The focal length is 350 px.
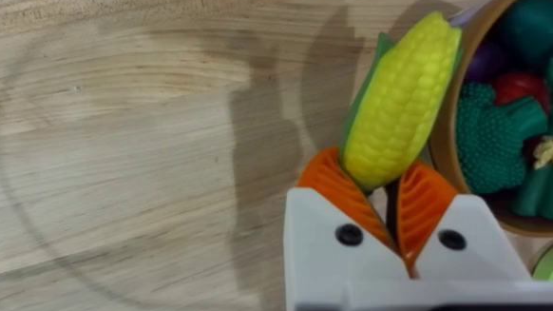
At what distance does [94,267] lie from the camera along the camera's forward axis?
224 mm

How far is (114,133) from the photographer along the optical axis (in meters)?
0.211

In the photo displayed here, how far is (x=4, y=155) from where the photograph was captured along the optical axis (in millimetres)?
205

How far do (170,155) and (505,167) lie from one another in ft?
0.645

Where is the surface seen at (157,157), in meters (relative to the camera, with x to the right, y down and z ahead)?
(-0.075, 0.001, 0.218)

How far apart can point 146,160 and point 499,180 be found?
0.208 metres

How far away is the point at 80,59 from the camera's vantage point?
200mm

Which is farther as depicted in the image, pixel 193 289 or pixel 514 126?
pixel 193 289

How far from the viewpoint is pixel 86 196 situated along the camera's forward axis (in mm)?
216

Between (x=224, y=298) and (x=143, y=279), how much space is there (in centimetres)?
5.7

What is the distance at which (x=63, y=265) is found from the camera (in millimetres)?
221

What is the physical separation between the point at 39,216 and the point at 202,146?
0.109 meters

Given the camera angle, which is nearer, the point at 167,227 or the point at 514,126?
the point at 514,126

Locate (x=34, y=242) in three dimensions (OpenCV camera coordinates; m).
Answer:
(-0.152, 0.055, 0.216)

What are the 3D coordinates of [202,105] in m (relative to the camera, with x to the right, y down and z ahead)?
(-0.046, -0.031, 0.216)

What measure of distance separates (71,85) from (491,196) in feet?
0.836

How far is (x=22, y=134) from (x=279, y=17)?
168 mm

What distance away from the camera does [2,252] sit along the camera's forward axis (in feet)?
0.701

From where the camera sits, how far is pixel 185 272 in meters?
0.235

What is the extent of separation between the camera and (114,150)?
0.700 feet
